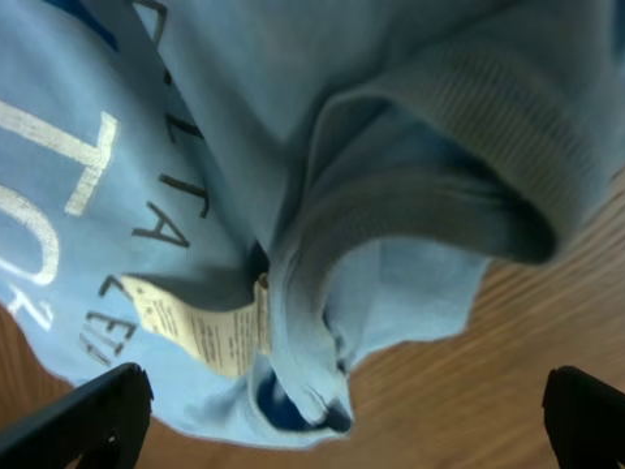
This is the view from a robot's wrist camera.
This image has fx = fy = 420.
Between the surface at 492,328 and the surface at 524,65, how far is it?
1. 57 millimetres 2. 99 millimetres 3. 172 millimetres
2
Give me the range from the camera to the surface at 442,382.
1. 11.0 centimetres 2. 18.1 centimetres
2
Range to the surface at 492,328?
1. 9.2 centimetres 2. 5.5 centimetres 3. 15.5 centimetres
3
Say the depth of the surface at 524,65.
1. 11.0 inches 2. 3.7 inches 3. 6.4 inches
2
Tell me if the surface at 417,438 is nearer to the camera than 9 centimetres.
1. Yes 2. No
2
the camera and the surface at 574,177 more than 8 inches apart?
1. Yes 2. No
2
